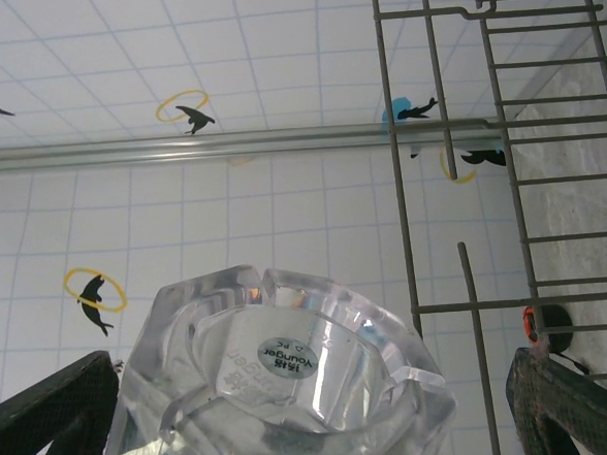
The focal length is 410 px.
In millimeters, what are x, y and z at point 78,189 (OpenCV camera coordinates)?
(-387, -66, 691)

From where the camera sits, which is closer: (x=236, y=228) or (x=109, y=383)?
(x=109, y=383)

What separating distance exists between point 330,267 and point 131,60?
15.78 inches

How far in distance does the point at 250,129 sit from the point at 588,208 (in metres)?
0.482

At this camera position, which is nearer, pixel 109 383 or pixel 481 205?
pixel 109 383

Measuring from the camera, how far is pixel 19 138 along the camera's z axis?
0.654 meters

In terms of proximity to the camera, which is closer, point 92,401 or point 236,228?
point 92,401

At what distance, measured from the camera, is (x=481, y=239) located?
646 millimetres

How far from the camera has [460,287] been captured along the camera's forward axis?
0.629 metres

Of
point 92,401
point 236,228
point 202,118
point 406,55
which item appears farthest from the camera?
point 236,228

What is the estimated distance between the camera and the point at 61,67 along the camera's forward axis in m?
0.494

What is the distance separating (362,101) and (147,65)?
0.302 metres

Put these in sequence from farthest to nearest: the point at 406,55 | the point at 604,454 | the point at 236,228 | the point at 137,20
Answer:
the point at 236,228 > the point at 406,55 > the point at 137,20 > the point at 604,454

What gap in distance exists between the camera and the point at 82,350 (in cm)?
62.9

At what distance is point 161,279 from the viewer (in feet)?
2.136

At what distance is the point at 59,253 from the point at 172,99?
32.8cm

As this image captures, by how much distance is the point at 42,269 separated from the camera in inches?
26.00

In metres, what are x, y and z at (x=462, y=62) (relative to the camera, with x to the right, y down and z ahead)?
(0.207, -0.215, 0.520)

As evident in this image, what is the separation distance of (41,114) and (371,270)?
21.63 inches

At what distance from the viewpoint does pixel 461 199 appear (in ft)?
2.175

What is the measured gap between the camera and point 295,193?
67.6 centimetres

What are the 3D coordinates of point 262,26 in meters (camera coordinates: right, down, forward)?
(-0.045, -0.223, 0.445)

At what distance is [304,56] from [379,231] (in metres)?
0.296
